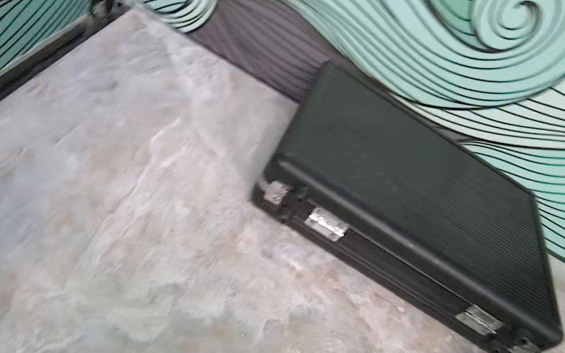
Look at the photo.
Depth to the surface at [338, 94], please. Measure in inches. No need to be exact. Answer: 17 in
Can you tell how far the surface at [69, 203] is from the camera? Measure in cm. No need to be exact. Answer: 29 cm
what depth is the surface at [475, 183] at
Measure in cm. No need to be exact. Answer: 44 cm
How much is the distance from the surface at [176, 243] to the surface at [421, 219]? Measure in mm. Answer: 216 mm
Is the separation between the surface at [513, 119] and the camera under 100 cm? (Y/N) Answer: Y
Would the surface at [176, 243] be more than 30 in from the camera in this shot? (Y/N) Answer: N
